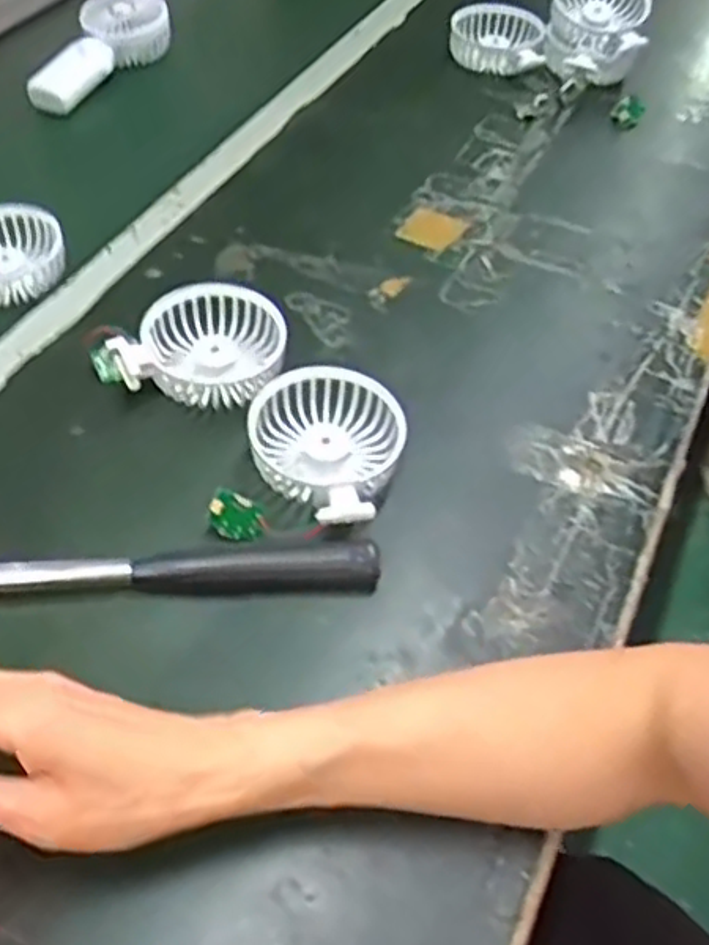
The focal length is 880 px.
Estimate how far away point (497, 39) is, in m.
0.86
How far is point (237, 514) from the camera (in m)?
0.49
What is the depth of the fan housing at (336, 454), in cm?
52.6
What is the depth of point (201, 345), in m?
0.56
